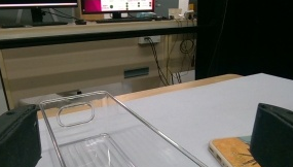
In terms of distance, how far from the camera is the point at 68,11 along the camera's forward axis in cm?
188.5

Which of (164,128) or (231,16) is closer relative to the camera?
(164,128)

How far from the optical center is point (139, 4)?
189.2cm

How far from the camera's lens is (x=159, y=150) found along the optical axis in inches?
9.64

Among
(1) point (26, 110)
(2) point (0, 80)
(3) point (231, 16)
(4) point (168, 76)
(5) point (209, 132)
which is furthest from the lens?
(4) point (168, 76)

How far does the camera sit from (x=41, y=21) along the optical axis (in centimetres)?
171.0

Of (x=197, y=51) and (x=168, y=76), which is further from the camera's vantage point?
(x=168, y=76)

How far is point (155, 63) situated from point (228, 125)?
4.578 ft

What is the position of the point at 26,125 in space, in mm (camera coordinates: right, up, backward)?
(-43, -15, -75)

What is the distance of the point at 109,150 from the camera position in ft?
1.008

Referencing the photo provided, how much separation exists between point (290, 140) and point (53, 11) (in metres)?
2.096

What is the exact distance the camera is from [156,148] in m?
0.250

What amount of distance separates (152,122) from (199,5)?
1.273 meters

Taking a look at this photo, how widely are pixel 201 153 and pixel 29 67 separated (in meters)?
1.284

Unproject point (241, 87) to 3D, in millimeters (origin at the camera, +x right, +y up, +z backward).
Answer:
(239, -10, -594)

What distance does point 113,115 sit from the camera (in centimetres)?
33.4

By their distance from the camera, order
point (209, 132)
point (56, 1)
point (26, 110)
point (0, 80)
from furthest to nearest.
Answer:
1. point (56, 1)
2. point (0, 80)
3. point (209, 132)
4. point (26, 110)

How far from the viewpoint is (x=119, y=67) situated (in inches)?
64.02

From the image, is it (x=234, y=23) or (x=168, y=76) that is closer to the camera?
(x=234, y=23)

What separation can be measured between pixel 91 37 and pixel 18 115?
1129 mm

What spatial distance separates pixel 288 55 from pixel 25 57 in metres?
1.480

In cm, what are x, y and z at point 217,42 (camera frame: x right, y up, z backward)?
(45.4, 26.1, -153.1)

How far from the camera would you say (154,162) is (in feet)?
0.851
